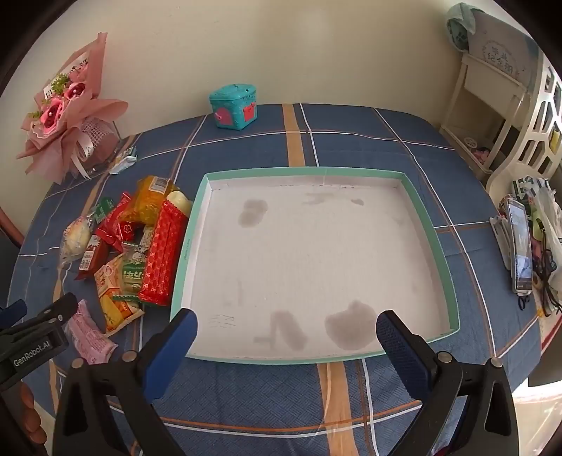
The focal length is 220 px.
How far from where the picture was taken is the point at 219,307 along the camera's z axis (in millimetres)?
212

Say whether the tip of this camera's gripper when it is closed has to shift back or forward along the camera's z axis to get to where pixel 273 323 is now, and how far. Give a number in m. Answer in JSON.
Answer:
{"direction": "forward", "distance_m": 0.075}

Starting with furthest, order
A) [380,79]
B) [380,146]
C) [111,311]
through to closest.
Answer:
[380,79]
[380,146]
[111,311]

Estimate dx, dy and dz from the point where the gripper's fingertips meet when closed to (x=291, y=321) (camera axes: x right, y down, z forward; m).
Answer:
(0.005, 0.037, 0.076)

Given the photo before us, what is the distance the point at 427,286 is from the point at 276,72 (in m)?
0.53

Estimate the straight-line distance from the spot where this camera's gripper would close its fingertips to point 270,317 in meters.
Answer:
0.09

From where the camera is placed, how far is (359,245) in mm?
246

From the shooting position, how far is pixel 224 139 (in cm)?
37.3

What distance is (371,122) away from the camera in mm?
413

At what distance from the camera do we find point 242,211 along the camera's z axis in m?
0.28

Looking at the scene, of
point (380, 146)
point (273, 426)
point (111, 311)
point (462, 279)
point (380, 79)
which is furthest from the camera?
point (380, 79)

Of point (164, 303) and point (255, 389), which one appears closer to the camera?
point (255, 389)

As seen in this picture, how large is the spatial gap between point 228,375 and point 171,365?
13.2 centimetres

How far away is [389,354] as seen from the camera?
0.273ft

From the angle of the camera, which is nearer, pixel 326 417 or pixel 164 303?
pixel 326 417

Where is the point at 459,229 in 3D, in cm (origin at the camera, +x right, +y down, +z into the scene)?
(27.7, -2.8, 26.0)

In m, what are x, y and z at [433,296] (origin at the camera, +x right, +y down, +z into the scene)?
(0.178, 0.059, 0.209)

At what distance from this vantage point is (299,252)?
243 mm

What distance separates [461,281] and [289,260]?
0.776ft

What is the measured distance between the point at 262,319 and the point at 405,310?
15.5cm

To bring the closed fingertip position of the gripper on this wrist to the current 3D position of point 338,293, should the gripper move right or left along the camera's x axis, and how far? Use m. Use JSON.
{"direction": "right", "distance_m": 0.054}

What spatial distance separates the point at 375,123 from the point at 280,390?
1.749 ft

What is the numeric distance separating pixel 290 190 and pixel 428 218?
192 mm

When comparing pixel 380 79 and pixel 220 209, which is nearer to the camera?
pixel 220 209

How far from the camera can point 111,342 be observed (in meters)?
0.18

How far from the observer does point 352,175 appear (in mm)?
286

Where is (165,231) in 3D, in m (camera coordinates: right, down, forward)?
(-0.136, -0.017, 0.219)
